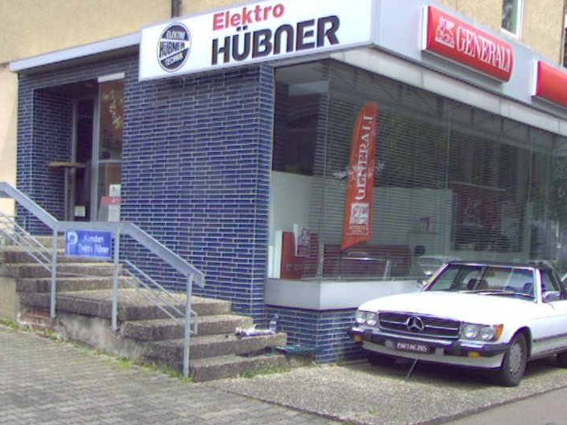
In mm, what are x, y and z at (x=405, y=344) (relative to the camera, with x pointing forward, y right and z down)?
(9158, 1322, 1424)

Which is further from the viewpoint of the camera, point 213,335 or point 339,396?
point 213,335

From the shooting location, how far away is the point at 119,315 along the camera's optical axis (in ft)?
27.4

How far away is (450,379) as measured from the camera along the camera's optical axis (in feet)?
29.7

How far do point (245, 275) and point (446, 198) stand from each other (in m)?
4.14

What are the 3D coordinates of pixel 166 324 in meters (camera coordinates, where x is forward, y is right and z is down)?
(8.24, -1.22, 1.13)

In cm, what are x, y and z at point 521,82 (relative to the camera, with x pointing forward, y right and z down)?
(1145, 306, -162)

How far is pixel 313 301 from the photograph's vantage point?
947 centimetres

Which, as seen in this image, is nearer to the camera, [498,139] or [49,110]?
[49,110]

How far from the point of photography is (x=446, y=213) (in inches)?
498

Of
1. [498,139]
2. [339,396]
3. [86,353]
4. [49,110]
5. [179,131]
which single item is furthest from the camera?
[498,139]

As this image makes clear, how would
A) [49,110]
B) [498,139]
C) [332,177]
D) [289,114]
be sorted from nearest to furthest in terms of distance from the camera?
1. [332,177]
2. [49,110]
3. [498,139]
4. [289,114]

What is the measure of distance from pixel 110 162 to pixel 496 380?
589 cm

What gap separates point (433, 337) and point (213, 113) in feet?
12.3

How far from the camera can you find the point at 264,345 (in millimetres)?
9044

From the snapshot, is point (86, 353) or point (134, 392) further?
point (86, 353)

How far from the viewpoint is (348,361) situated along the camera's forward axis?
31.8ft

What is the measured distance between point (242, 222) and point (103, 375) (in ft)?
10.1

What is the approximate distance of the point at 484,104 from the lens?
12861 millimetres

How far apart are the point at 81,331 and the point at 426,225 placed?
5.76m

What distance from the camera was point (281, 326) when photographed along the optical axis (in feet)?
32.0

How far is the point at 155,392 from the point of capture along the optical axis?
6.87 m

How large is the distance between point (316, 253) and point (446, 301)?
74.3 inches
